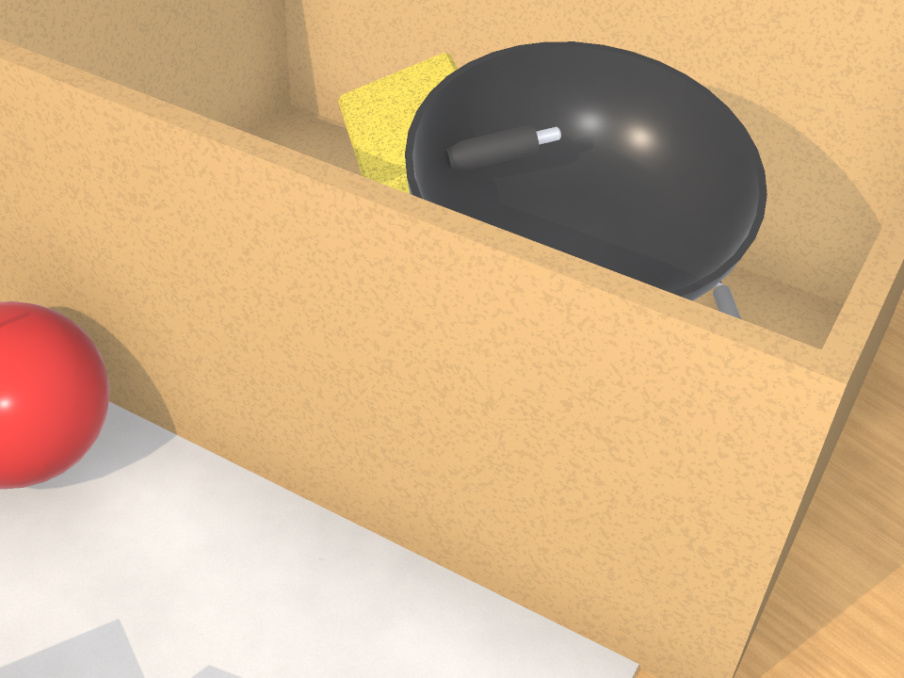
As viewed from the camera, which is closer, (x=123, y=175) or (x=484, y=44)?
(x=123, y=175)

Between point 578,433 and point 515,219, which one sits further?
point 515,219

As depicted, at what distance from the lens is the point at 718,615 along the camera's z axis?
405mm

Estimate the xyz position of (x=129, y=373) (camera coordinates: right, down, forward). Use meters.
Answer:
(-0.139, 0.015, 0.508)

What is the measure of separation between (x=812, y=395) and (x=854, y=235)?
277mm

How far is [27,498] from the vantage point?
489 millimetres

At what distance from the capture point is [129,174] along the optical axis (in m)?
0.426

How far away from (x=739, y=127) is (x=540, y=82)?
0.087 m

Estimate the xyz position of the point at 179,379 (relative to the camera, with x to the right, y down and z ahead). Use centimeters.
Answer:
(-11.4, 1.7, 49.1)

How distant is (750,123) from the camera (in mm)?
572

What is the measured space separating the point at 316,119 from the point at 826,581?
402 mm

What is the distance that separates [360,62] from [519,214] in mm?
225

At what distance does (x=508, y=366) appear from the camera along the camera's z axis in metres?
0.385

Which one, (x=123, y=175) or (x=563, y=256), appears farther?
(x=123, y=175)

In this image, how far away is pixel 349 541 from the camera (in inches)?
18.92

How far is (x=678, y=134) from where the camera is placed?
0.496m

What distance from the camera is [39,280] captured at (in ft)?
1.642

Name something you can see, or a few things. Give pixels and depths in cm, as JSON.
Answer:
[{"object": "bowl", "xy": [611, 167], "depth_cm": 50.7}]
